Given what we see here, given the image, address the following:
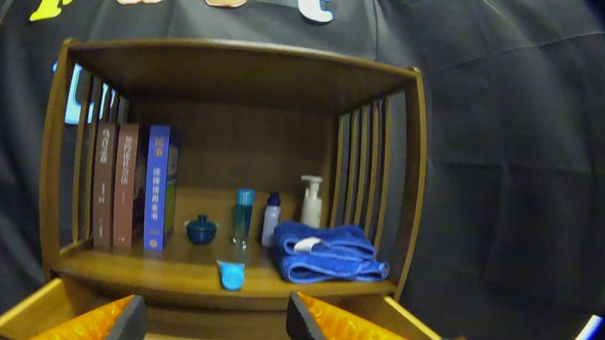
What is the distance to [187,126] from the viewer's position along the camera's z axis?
0.656 m

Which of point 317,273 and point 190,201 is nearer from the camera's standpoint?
point 317,273

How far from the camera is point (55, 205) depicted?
293 mm

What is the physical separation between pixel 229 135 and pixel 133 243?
1.179 feet

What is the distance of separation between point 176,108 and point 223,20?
654 mm

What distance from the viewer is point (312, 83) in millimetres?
506

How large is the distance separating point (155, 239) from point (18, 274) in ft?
3.247

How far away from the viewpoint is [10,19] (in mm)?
668

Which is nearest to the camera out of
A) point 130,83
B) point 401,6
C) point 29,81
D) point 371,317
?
point 371,317

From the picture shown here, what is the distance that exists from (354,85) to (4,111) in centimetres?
123.6

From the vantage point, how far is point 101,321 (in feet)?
0.285

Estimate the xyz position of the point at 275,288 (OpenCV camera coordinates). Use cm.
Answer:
(-3.1, 19.6, 39.6)

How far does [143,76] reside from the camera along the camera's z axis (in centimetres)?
44.1

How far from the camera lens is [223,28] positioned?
1027mm

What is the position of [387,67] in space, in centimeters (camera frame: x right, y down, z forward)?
(13.9, -17.5, 41.7)

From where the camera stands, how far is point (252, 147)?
2.291 ft

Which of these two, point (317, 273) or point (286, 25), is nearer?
point (317, 273)
